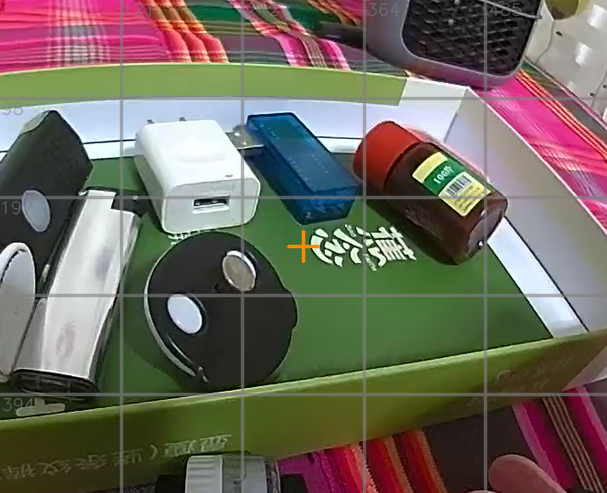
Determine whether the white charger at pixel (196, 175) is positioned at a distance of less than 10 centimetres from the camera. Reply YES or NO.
NO

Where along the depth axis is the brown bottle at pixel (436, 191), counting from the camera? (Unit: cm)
19.4 centimetres

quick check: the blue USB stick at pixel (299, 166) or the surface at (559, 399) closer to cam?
the surface at (559, 399)

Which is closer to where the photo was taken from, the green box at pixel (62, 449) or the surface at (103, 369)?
the green box at pixel (62, 449)

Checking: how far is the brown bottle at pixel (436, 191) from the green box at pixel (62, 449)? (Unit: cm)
14.8 centimetres

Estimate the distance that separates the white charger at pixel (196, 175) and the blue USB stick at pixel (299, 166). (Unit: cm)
4.3 centimetres

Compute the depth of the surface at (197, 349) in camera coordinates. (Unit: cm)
12.7 centimetres

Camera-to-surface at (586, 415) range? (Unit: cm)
17.2 centimetres

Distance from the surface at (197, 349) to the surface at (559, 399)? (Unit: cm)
12.5 centimetres

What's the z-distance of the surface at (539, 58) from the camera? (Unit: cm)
69.6 centimetres

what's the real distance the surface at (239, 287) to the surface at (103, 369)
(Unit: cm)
4.0 centimetres

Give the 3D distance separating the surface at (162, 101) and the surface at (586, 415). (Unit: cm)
19.2 centimetres

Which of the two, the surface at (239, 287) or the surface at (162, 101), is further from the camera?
the surface at (162, 101)

